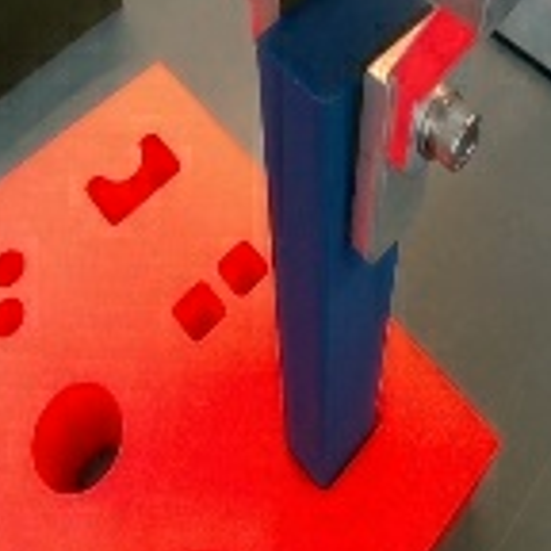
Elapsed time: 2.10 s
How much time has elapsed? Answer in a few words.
2.10 s

depth from camera for the surface at (216, 353)
252 mm

What depth would a depth sensor at the camera report for the board at (55, 308)?
264 mm

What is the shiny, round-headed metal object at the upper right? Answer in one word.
Bolt

The surface at (181, 327) — depth?
260 mm

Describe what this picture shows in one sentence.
A dark blue bar with a metal bracket bolted to it is in front of a red-orange board that has a round hole and several small shaped cutouts, above a grey surface.

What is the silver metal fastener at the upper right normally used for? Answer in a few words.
Holding parts together

